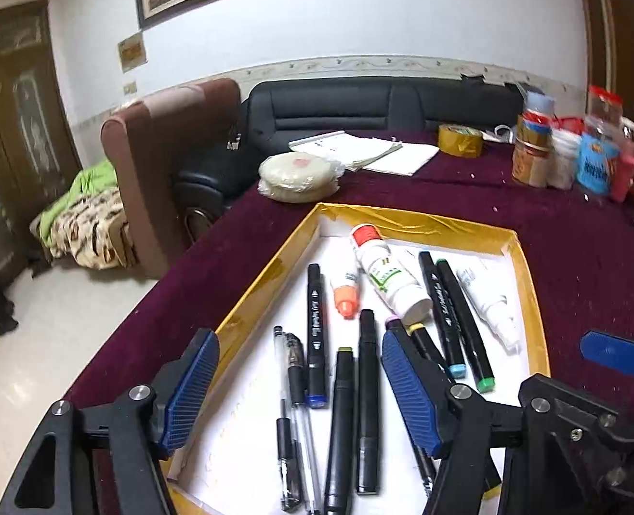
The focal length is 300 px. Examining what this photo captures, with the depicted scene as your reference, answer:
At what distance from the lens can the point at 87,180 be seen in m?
1.609

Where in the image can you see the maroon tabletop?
(603, 276)

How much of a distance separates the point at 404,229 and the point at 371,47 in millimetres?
1603

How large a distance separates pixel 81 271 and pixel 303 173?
2028 millimetres

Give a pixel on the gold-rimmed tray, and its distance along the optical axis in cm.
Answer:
(262,296), 24.2 cm

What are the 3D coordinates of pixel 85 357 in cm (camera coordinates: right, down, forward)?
(-111.7, 49.2, 106.5)

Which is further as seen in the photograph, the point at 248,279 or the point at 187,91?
the point at 187,91

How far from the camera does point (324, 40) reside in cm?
141.5

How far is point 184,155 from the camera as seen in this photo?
1.286 meters

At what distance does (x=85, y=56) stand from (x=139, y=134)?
1993 mm

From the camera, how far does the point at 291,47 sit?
1.478 metres

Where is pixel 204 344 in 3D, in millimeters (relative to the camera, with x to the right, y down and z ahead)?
(-41, 32, 100)

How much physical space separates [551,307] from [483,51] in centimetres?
172.8

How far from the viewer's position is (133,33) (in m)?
1.484

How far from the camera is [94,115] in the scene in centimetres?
198.5

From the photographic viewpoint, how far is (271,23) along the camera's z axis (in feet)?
4.578

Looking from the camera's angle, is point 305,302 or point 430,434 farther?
point 305,302

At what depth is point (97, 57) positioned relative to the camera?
5.313ft

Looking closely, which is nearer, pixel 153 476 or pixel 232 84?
pixel 153 476
